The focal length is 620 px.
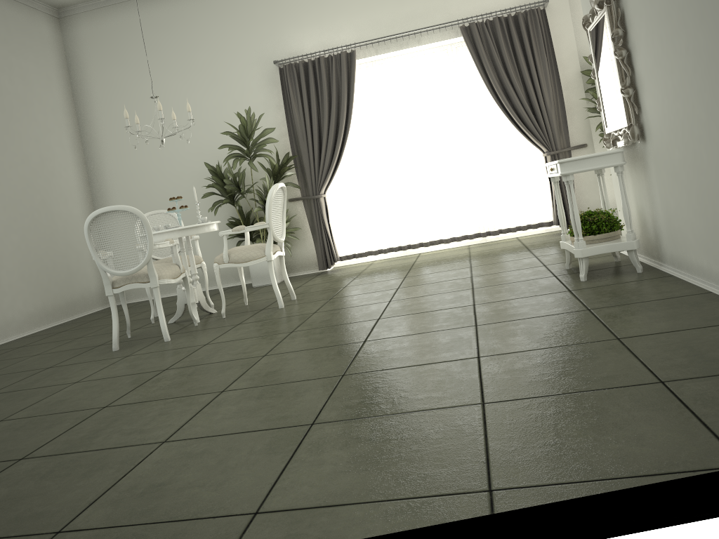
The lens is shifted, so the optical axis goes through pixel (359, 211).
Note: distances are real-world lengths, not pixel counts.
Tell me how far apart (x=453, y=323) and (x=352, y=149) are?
14.6 ft

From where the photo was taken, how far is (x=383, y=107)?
24.6ft

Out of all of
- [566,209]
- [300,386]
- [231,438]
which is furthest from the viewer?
[566,209]

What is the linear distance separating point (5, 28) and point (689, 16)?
7.22 meters

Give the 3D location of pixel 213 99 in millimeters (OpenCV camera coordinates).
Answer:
(-1868, -1432, 7948)

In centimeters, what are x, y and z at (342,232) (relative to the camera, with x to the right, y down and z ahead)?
(-20, 27, 768)

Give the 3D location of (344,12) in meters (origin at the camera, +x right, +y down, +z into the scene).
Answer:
(-0.19, -2.44, 7.63)

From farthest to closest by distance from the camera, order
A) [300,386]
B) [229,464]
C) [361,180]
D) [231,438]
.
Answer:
[361,180], [300,386], [231,438], [229,464]

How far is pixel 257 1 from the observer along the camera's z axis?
7.80 m

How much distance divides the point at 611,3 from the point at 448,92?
3.51 metres

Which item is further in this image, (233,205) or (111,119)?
(111,119)

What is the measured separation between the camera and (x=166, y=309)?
22.1 feet

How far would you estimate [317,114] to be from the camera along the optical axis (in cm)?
750

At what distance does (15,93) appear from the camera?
7186mm

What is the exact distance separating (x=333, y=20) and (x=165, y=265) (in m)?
4.10

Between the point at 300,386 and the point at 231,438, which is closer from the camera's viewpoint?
the point at 231,438

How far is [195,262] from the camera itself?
595 cm

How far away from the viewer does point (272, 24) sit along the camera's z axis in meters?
7.78

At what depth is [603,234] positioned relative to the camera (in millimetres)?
4133

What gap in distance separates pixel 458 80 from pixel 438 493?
628cm

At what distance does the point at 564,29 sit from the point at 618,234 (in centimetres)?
384

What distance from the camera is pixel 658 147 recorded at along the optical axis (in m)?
3.65

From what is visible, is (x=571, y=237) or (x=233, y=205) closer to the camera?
(x=571, y=237)
